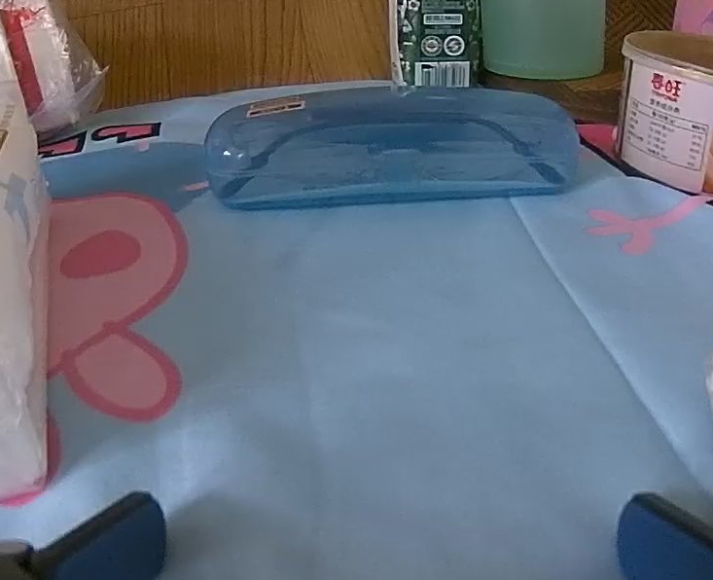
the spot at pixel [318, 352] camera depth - 8.0 inches.
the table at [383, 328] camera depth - 8.4 inches.
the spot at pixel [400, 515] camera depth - 6.1 inches.
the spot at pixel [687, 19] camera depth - 16.6 inches.
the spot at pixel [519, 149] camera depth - 11.2 inches.
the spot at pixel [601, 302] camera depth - 8.7 inches.
